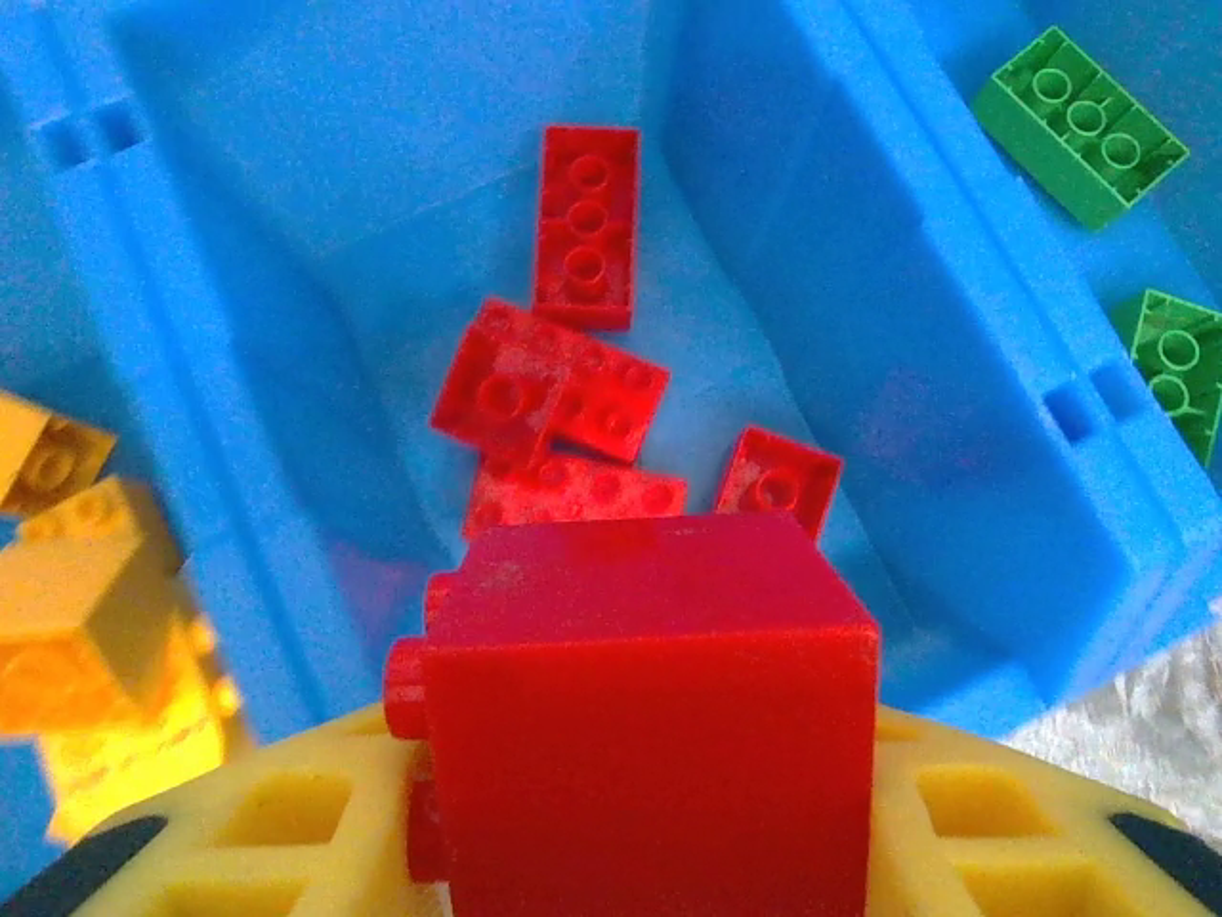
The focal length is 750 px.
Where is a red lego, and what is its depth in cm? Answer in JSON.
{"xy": [638, 696], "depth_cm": 5.9}
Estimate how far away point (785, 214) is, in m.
0.201
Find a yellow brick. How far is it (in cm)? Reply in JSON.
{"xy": [52, 457], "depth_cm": 22.7}
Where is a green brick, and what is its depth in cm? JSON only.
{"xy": [1096, 151], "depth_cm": 24.9}
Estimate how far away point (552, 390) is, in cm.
22.7
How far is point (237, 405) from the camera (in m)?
0.139
